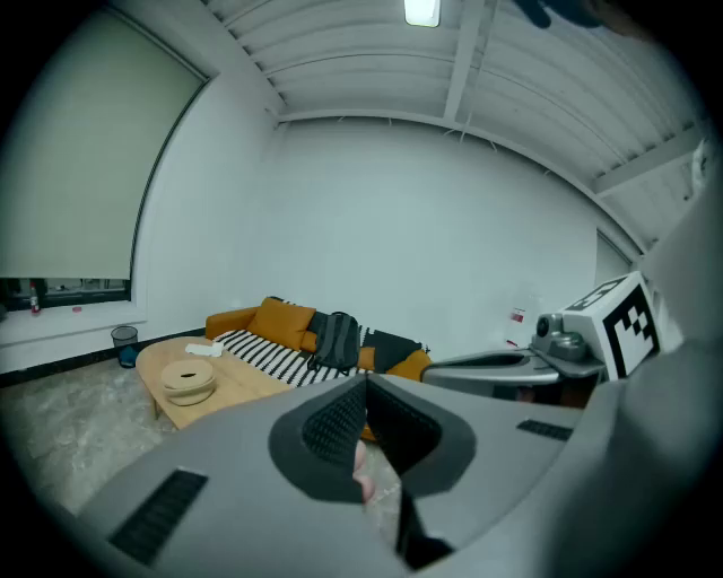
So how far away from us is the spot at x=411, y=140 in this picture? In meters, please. The spot at x=411, y=140 sits about 1.310 m away.
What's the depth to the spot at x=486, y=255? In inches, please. Roughly 49.0 in.
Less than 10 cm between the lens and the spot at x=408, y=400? yes
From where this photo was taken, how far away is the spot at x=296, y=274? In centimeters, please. Somewhere near 155.4 cm.
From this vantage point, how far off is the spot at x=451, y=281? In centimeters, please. Maybe 130.7 cm.
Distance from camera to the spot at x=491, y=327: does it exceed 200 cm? no
